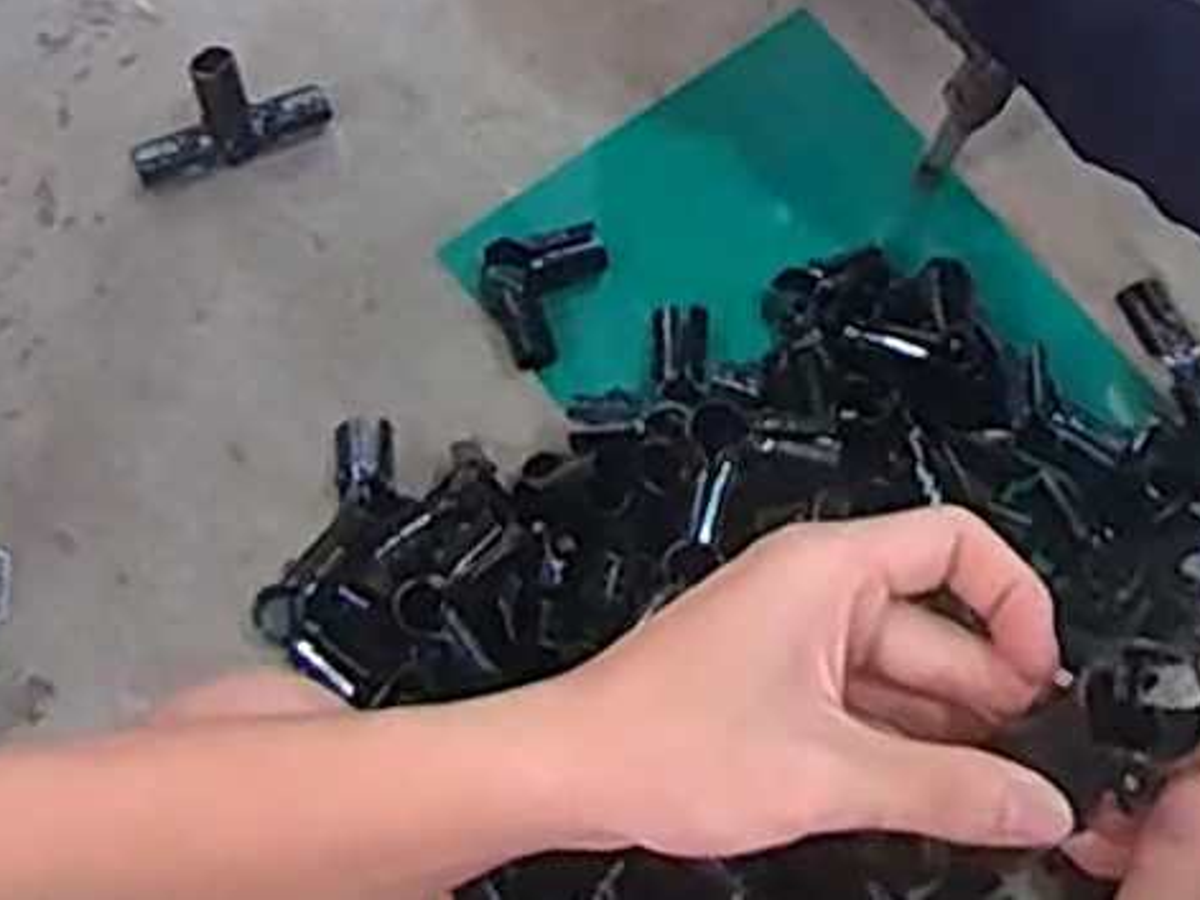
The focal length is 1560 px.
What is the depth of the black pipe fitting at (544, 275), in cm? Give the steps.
Edges: (542, 232), (542, 369)
True span ≈ 8.7 cm
Span in the image = 369 - 232 = 137 px
Distance from the camera = focal length × true span / span in the image = 1560 × 8.7 / 137 = 99.1 cm
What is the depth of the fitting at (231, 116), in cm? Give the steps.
Edges: (132, 165), (320, 86)
True span ≈ 13.1 cm
Span in the image = √((320 - 132)² + (165 - 86)²) = 204 px
Distance from the camera = focal length × true span / span in the image = 1560 × 13.1 / 204 = 100.2 cm
